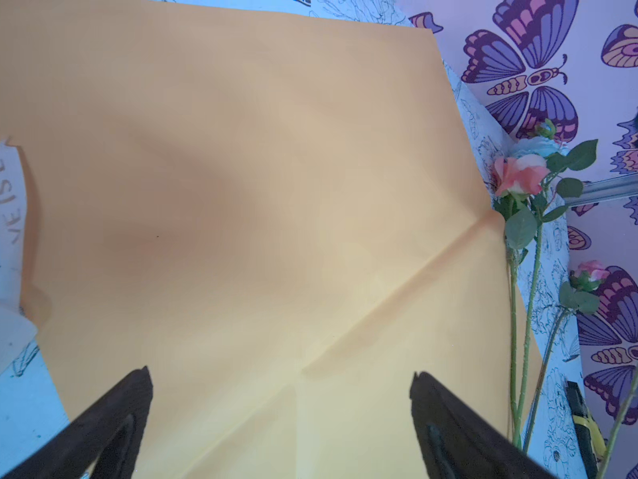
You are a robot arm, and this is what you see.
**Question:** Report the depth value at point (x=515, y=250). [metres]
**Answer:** Roughly 0.500 metres.

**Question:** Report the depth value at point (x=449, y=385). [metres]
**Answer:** Roughly 0.340 metres.

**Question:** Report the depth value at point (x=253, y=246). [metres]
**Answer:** Roughly 0.205 metres.

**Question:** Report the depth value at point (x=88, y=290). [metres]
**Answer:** Roughly 0.135 metres.

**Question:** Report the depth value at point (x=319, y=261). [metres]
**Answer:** Roughly 0.244 metres.

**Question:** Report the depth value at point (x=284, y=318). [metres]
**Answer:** Roughly 0.214 metres.

